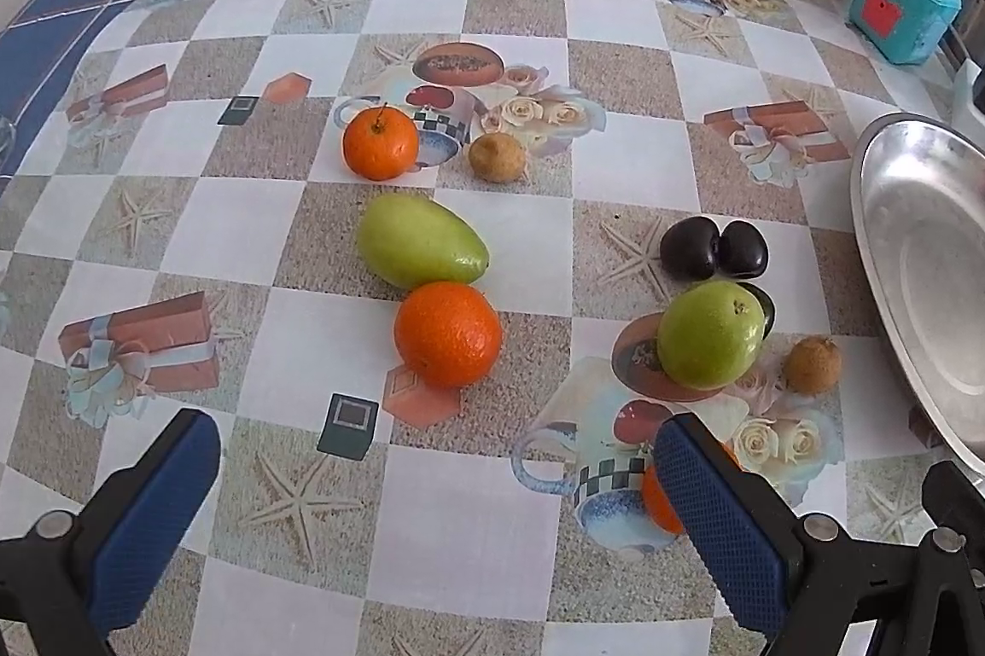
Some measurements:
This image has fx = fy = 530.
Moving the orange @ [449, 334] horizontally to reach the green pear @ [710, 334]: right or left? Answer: right
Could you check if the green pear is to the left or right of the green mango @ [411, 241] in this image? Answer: right
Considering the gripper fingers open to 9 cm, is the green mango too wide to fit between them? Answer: no
